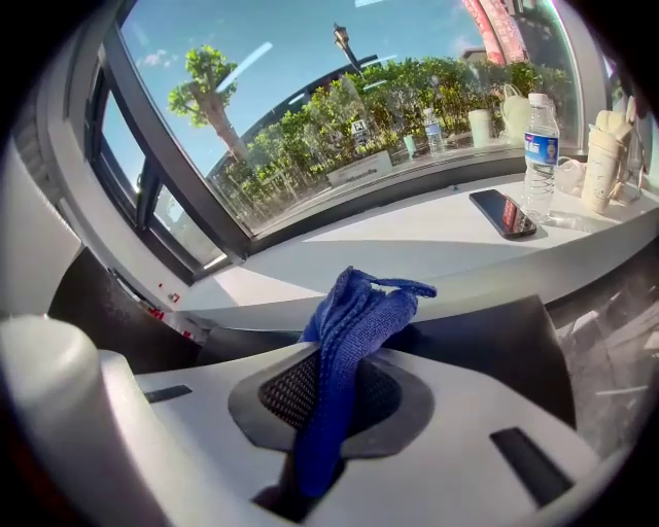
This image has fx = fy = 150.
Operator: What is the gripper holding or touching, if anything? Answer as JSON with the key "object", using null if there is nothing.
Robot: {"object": "blue knitted cloth item"}
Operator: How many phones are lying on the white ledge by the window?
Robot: One phone
Operator: If I'm looking through this camera, how far away is the cloth @ (345, 339)?
Robot: approximately 88 mm
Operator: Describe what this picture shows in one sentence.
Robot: A fisheye view shows a blue knitted cloth item at a white and grey gripper, in front of a sunny window with a phone, a water bottle and cups on the white ledge, and green bushes outside.
Operator: What distance is there between pixel (444, 391) and the cloth @ (345, 339)?
Robot: approximately 58 mm
